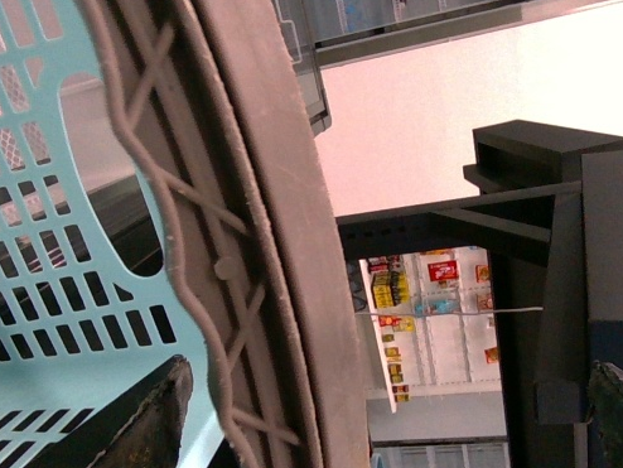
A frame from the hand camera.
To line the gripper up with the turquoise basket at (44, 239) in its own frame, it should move 174 millimetres to the left and 53 millimetres down.
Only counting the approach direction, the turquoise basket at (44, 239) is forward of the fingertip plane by 170 millimetres.
